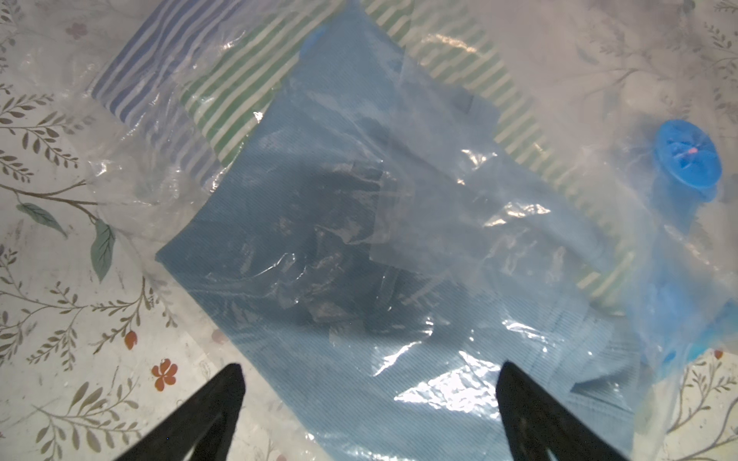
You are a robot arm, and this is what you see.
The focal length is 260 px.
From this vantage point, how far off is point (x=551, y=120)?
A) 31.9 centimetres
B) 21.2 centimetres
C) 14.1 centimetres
B
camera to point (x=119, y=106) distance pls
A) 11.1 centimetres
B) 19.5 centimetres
B
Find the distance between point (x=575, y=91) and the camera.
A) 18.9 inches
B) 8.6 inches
B
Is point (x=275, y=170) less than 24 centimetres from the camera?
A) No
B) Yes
B
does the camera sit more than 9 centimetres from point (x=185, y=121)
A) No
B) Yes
B
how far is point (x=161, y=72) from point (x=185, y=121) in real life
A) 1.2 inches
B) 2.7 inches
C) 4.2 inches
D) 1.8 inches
D
